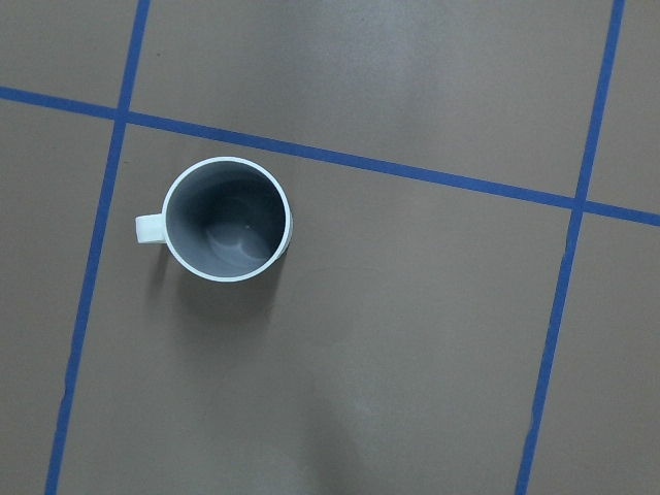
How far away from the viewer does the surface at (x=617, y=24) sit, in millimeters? 415
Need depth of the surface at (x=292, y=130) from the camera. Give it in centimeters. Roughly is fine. 41
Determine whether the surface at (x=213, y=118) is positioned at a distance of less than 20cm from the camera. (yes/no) no
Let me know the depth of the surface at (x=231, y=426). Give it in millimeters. 416
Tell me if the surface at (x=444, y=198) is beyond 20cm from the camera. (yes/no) yes
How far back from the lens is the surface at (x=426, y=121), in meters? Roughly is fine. 0.41
